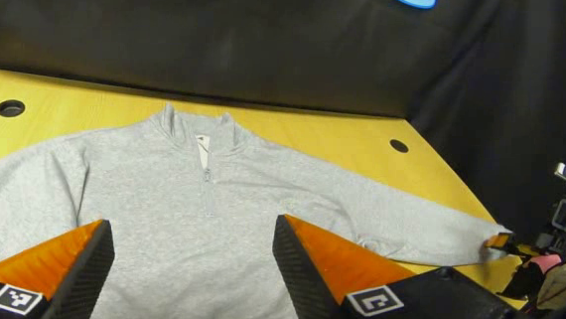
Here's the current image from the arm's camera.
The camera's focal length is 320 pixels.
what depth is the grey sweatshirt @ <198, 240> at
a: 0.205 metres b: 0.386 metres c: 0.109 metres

b

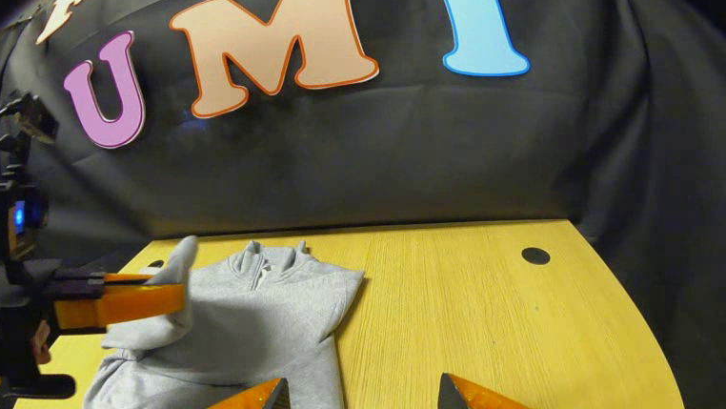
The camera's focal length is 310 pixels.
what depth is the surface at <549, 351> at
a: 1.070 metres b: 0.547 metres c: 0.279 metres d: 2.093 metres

c

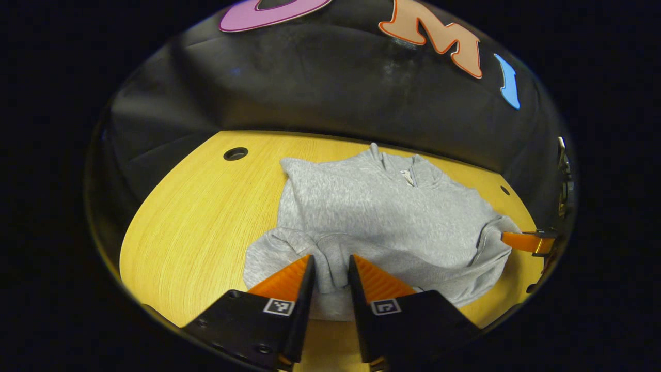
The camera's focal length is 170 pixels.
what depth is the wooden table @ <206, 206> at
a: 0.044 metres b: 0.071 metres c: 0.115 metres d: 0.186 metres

d

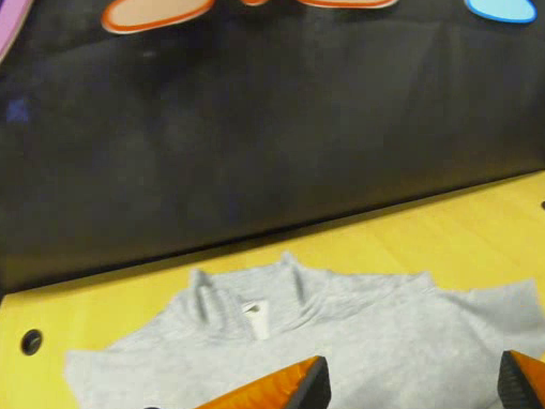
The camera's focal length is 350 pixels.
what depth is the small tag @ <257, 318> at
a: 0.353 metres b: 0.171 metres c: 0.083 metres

a

